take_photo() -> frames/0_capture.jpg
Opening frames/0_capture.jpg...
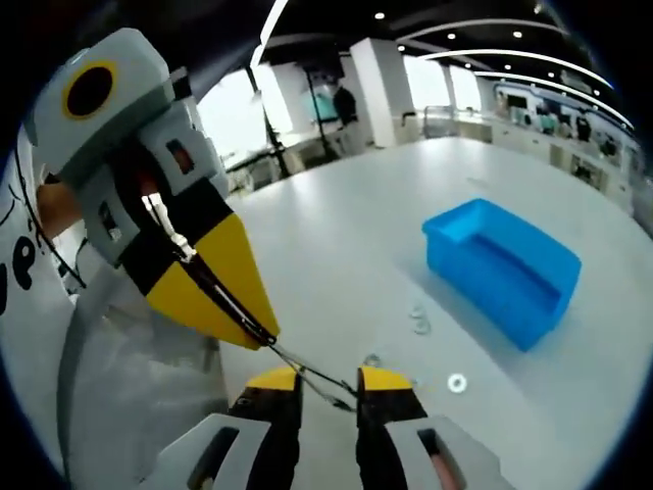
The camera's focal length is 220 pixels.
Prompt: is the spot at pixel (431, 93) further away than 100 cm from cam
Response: yes

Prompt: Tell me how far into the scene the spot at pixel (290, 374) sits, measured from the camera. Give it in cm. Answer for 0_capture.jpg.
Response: about 9.1 cm

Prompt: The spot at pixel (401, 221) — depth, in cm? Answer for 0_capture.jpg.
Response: about 32.7 cm

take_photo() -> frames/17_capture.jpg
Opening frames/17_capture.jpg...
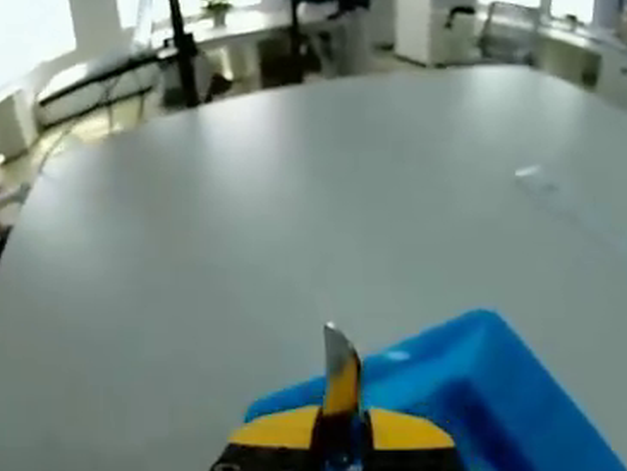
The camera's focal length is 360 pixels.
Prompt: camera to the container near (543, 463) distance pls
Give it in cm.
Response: about 12.1 cm

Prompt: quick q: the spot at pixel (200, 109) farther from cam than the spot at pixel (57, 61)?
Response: no

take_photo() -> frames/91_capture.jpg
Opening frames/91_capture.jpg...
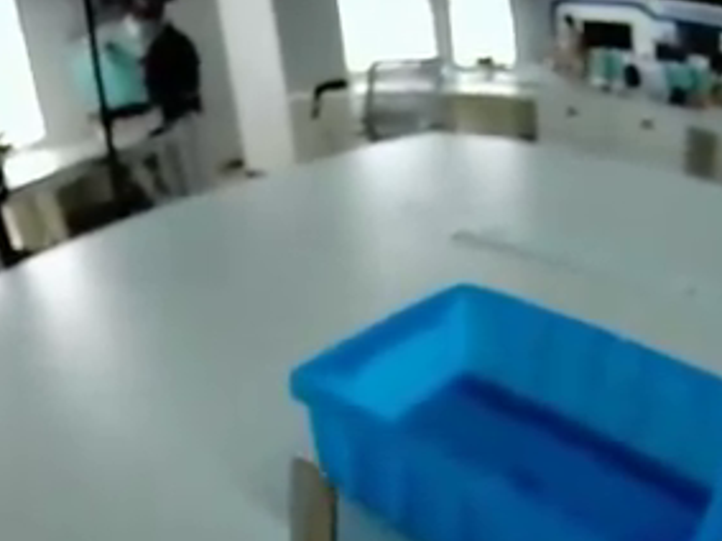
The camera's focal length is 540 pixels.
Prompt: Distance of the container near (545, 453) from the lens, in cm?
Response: about 23.5 cm

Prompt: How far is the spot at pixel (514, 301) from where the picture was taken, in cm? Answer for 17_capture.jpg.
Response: about 22.2 cm

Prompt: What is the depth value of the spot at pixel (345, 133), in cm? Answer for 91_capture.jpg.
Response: about 327.5 cm

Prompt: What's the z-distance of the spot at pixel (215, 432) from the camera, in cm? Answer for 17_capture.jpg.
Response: about 17.1 cm

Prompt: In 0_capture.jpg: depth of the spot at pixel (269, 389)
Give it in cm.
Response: about 7.6 cm

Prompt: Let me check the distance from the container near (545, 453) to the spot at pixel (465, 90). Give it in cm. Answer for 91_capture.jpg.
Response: about 306.5 cm

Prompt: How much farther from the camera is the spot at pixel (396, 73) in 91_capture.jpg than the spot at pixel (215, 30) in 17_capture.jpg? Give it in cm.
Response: 52.9 cm

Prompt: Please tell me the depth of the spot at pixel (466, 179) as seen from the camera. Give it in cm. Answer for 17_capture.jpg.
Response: about 34.9 cm

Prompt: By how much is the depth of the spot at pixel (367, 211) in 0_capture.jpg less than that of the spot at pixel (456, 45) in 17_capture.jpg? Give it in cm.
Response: 233.0 cm

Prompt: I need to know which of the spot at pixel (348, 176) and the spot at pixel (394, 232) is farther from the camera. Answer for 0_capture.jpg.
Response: the spot at pixel (348, 176)

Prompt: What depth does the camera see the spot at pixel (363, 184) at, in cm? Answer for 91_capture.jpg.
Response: about 75.6 cm

